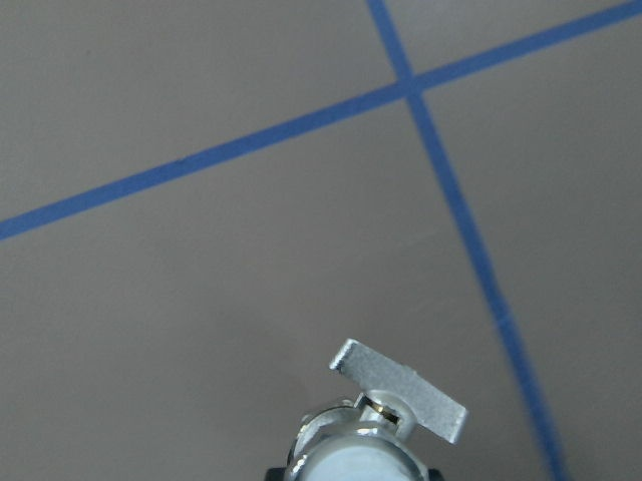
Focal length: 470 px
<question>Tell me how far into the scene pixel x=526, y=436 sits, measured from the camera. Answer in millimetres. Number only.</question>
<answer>246</answer>
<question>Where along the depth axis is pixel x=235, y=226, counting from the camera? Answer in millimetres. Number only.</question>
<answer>256</answer>
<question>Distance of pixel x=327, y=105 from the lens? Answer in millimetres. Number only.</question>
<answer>264</answer>
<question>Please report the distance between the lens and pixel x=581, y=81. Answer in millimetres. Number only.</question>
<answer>268</answer>
